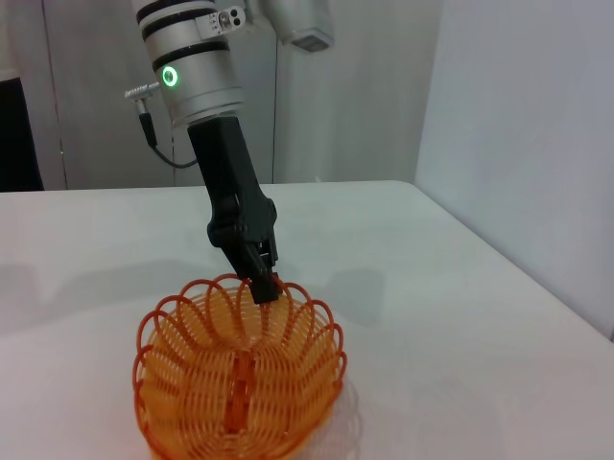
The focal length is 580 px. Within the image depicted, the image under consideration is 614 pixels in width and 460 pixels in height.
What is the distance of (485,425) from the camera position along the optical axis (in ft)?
1.422

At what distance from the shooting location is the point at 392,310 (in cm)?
56.4

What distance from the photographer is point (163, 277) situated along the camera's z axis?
576 mm

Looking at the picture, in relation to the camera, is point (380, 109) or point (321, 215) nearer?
point (321, 215)

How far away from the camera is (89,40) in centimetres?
173.6

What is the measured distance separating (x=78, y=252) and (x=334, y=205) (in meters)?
0.335

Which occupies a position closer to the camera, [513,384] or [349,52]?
[513,384]

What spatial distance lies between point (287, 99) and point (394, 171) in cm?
82.0

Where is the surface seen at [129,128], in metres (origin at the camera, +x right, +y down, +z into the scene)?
(-0.594, -0.331, 1.881)

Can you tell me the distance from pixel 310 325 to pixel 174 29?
0.793 feet

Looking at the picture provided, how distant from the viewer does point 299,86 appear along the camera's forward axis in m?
1.789

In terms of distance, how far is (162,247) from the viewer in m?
0.632

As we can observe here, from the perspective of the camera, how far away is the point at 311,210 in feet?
2.528

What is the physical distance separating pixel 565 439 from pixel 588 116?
1.026 ft

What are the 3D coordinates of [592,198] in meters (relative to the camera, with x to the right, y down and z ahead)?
(0.273, -0.032, 0.575)

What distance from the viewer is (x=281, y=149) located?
6.680 ft

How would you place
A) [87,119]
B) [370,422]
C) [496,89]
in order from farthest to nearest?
[87,119] > [496,89] > [370,422]

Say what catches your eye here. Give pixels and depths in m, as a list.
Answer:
- yellow basket [241, 379]: 0.435 m
